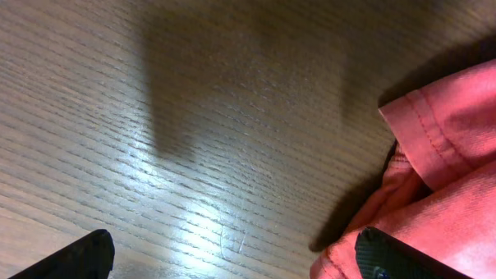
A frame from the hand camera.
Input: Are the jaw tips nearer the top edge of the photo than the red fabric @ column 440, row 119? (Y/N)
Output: N
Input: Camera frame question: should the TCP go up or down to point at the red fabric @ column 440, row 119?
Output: up
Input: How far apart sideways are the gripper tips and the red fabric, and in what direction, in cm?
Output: right by 10 cm
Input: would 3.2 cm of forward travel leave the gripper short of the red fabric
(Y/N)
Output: Y
